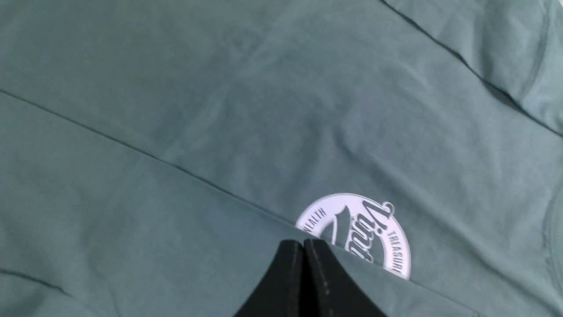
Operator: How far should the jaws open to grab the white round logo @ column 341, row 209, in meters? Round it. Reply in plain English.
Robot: The physical width of the white round logo @ column 341, row 209 comes out to 0.04 meters.
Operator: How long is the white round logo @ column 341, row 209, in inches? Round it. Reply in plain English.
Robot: From one end to the other, the white round logo @ column 341, row 209 is roughly 3 inches.
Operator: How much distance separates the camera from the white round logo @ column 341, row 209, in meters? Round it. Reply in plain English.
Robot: The distance between the lens and the white round logo @ column 341, row 209 is 0.28 meters.
